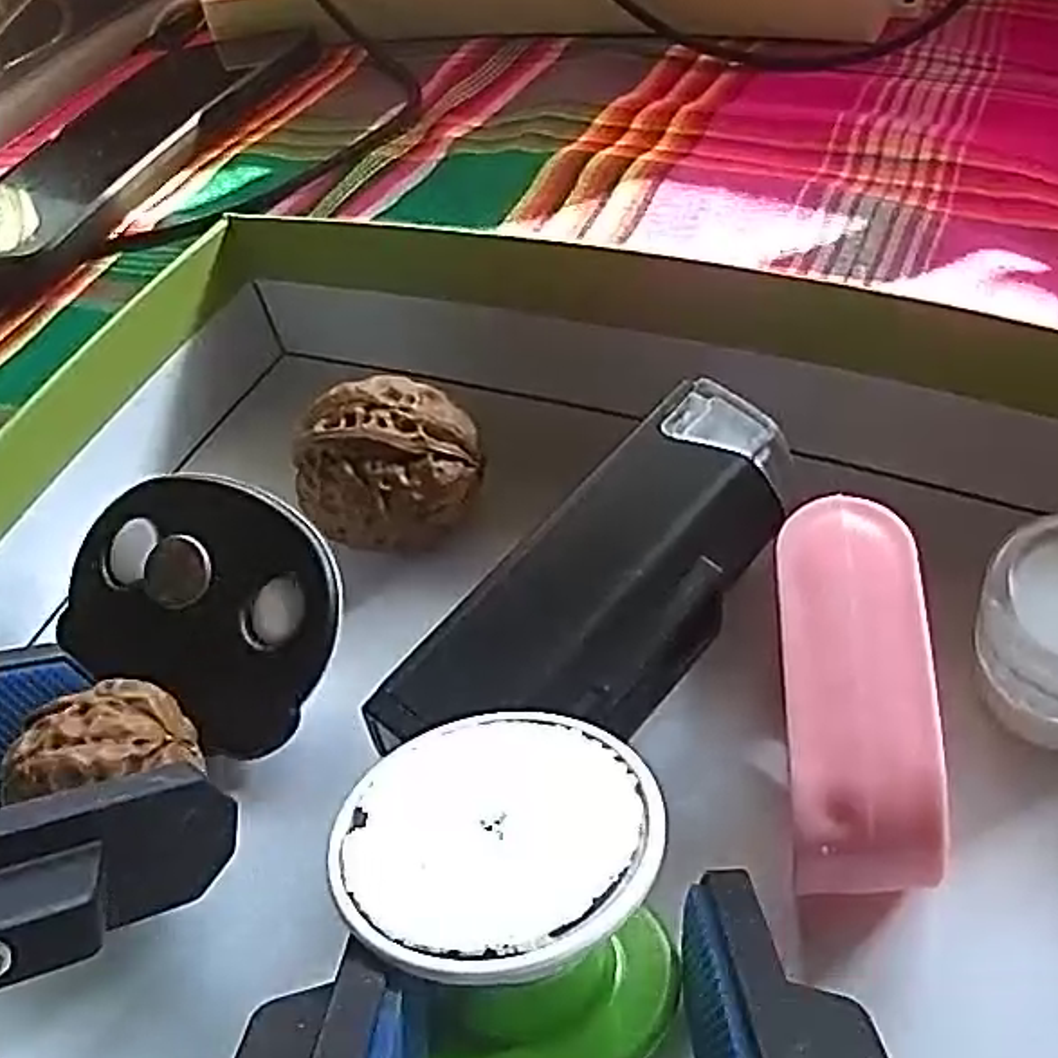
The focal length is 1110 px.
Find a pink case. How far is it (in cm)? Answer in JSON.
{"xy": [849, 584], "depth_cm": 12.8}
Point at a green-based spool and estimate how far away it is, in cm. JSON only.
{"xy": [550, 1040], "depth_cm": 11.2}
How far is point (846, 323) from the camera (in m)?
0.152
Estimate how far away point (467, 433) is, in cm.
16.8
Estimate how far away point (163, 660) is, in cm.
15.4
